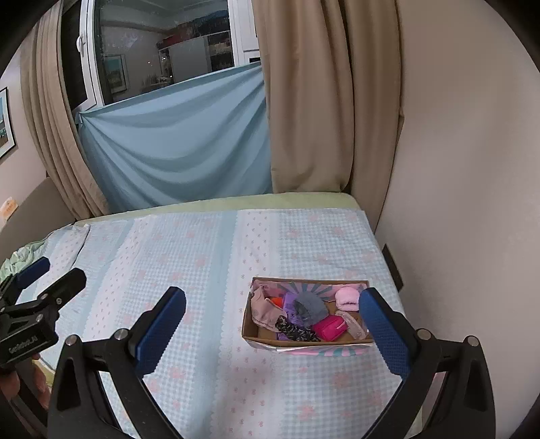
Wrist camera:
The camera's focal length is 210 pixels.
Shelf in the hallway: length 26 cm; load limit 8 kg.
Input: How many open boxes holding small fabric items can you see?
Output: one
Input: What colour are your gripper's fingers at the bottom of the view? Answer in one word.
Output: Black
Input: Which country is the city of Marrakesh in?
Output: Morocco
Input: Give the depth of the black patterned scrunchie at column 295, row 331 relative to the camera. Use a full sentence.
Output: From the viewpoint of this photo, the black patterned scrunchie at column 295, row 331 is 46.8 centimeters away.
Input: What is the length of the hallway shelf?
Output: 26 cm
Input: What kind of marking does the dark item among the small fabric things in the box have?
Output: light spots or speckles
